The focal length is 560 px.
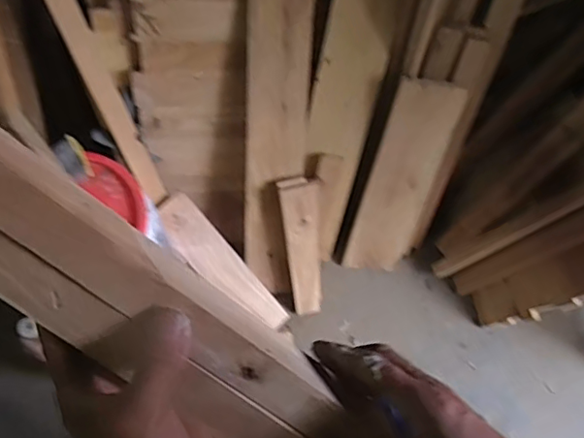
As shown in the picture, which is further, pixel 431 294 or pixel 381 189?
pixel 431 294

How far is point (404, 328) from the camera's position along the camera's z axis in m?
1.42

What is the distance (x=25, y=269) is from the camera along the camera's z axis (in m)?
0.31

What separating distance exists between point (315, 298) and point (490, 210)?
45.8 cm

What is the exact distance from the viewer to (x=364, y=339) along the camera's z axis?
54.74 inches

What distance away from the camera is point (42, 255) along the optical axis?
30.3cm

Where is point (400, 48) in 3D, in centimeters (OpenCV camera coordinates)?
(20.0, -31.7, 105.2)

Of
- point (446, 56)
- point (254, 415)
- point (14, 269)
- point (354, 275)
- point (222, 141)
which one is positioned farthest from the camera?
point (354, 275)

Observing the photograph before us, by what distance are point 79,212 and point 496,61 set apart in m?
1.02

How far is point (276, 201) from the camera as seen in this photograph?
1.25 meters

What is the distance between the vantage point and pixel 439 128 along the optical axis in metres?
1.14

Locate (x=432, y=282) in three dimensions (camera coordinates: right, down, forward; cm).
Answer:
(35.1, 16.0, 143.4)

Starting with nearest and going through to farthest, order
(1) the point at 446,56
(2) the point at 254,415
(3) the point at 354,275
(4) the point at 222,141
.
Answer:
1. (2) the point at 254,415
2. (1) the point at 446,56
3. (4) the point at 222,141
4. (3) the point at 354,275

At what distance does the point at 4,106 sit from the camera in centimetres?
104.7

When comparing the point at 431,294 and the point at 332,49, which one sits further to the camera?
the point at 431,294

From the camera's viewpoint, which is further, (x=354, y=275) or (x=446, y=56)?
(x=354, y=275)

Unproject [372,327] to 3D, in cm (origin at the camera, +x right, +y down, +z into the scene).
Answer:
(19.6, 26.8, 139.9)

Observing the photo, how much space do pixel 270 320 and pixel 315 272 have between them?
6.51 inches

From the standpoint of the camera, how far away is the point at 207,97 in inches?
45.86

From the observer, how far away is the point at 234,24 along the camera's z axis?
41.57 inches

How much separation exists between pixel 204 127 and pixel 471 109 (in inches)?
22.09

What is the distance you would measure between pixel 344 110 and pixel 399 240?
1.262 ft

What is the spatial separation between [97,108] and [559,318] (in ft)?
3.86
